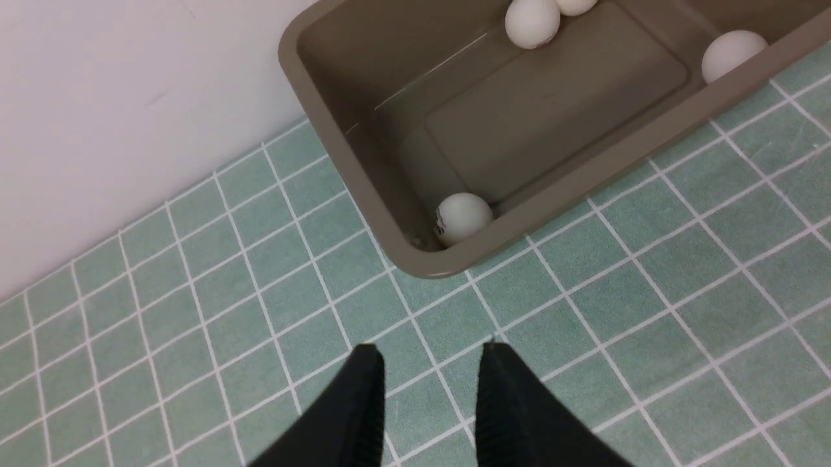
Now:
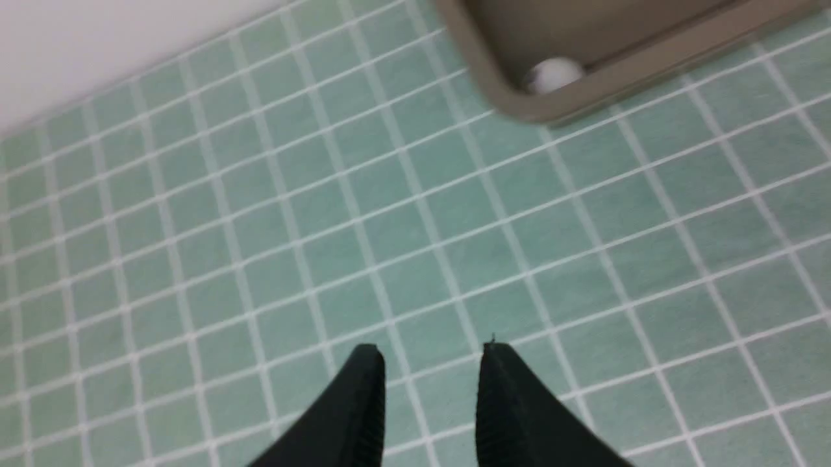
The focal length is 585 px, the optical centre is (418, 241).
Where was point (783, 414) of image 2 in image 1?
out of view
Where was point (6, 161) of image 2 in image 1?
out of view
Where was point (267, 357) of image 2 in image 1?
out of view
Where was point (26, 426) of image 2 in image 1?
out of view
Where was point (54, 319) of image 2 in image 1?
out of view
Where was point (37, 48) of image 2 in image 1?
out of view
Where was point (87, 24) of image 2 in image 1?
out of view
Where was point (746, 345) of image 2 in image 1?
hidden
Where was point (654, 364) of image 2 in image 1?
out of view
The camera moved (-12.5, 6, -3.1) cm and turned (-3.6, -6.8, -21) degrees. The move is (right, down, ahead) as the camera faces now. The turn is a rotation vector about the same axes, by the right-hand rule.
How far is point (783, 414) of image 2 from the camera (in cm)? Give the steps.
Match in image 1: out of view, so can't triangulate
Depth by eye: about 35.4 cm
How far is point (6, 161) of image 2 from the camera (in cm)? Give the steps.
Match in image 1: out of view, so can't triangulate
Depth by eye: about 60.6 cm
